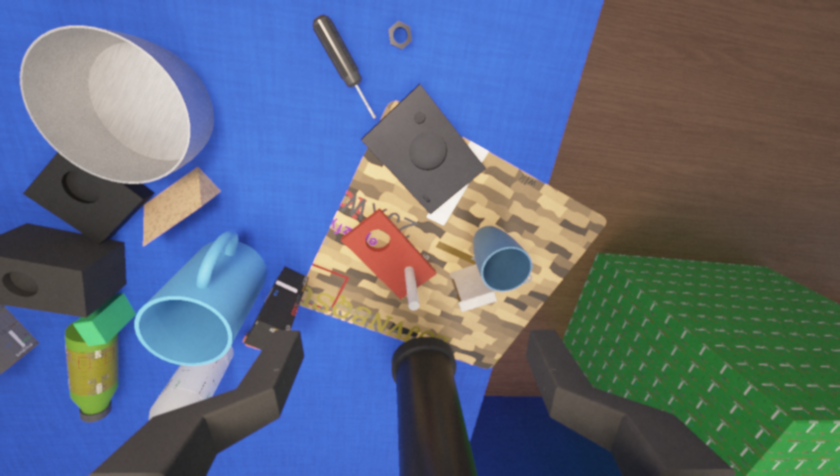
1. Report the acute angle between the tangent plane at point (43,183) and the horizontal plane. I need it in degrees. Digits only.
0
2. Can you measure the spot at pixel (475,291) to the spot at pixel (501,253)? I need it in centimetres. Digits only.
5.8
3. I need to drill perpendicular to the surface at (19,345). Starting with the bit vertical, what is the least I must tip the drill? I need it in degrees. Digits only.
90
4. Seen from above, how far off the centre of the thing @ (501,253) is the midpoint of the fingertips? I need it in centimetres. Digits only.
13.8
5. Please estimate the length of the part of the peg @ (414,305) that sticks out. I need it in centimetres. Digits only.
6.9
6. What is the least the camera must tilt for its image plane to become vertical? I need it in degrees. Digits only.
63
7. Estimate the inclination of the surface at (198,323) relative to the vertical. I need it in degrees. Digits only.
0
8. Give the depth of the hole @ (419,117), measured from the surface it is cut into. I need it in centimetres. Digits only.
0.5
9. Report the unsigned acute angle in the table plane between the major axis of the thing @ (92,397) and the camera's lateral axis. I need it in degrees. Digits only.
71
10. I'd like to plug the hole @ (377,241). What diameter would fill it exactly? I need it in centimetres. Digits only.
2.8
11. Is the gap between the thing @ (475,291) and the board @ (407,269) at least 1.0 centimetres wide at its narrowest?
yes
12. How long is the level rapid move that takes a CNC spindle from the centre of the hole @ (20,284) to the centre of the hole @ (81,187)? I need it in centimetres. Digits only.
9.5
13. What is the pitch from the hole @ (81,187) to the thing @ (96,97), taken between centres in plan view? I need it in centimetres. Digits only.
10.2
